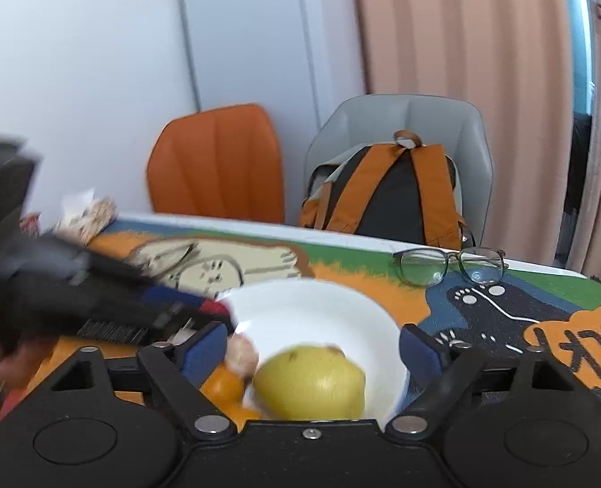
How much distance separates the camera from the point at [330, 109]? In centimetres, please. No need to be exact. 100 centimetres
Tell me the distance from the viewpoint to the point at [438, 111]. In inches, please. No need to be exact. 28 inches
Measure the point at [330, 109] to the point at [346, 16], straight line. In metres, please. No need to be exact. 0.46 metres
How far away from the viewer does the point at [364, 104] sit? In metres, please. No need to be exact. 0.81 metres
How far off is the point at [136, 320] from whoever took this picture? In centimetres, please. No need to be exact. 15 centimetres
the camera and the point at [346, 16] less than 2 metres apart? Yes
